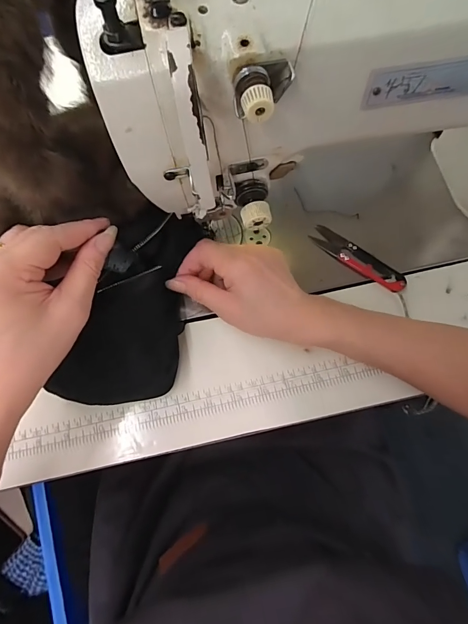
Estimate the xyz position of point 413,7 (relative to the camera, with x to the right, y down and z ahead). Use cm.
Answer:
(8.6, -14.6, 17.6)

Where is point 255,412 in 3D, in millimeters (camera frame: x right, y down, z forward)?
(20, 92, 336)

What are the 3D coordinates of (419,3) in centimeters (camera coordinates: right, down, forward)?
(8.9, -14.7, 17.6)

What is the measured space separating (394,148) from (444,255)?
14.8 centimetres

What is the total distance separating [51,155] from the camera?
0.239m

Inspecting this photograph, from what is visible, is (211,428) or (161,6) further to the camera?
(211,428)

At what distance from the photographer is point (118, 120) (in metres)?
0.195

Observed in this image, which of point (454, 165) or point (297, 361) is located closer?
point (297, 361)

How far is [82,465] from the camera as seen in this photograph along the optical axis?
1.076 feet

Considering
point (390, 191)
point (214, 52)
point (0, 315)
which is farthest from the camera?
point (390, 191)

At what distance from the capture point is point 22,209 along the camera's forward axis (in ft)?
0.844

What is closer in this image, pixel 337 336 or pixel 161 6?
pixel 161 6

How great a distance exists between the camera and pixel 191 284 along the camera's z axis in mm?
332

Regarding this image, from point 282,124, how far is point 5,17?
0.174 meters

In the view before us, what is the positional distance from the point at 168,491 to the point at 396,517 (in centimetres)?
28.7

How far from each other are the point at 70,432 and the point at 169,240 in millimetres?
198

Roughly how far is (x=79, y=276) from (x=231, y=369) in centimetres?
16.1

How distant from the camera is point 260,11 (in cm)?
17.6

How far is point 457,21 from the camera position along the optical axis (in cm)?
17.8

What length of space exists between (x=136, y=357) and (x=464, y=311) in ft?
1.021

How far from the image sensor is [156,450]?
0.330 metres

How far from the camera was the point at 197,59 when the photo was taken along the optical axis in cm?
17.6

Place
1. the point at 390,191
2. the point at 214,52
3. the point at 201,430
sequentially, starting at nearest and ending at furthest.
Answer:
the point at 214,52 < the point at 201,430 < the point at 390,191
